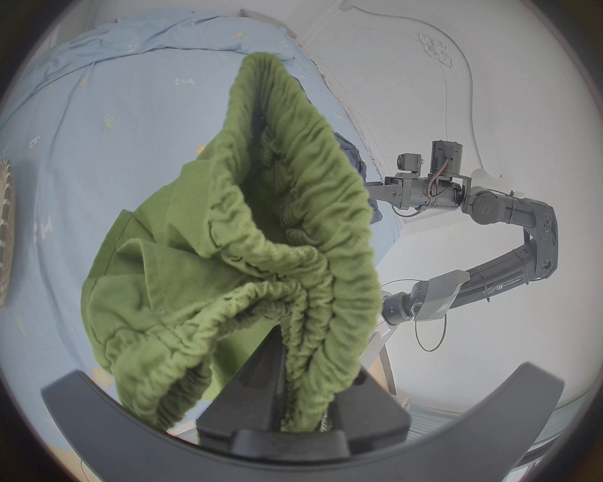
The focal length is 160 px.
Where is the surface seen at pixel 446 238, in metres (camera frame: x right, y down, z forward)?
(0.669, -0.015, 0.594)

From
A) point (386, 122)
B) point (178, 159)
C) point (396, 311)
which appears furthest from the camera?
point (386, 122)

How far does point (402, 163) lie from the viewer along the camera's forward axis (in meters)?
0.23

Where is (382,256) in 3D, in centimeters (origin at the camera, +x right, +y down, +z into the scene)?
(30.0, 5.7, 56.4)

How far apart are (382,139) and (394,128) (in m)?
0.08

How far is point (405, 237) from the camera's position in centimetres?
74.2

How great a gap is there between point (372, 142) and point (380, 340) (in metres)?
0.83

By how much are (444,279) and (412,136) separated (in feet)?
2.05

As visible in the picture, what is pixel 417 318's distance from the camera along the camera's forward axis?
0.32 meters

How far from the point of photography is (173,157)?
0.22 meters

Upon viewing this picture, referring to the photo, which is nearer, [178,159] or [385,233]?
[178,159]

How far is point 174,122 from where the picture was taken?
22.5 cm

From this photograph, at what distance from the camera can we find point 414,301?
0.34 metres

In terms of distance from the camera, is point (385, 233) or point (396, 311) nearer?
point (396, 311)

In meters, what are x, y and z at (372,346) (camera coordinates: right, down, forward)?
(0.188, 0.276, 0.360)

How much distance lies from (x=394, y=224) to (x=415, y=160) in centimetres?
51.8

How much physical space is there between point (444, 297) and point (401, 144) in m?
0.67

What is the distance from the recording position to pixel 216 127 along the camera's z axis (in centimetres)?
27.9

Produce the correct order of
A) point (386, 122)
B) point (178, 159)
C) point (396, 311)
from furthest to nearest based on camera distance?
point (386, 122)
point (396, 311)
point (178, 159)

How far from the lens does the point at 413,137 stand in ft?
1.80

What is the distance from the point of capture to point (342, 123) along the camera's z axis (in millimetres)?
620

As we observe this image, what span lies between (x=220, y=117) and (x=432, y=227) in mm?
890
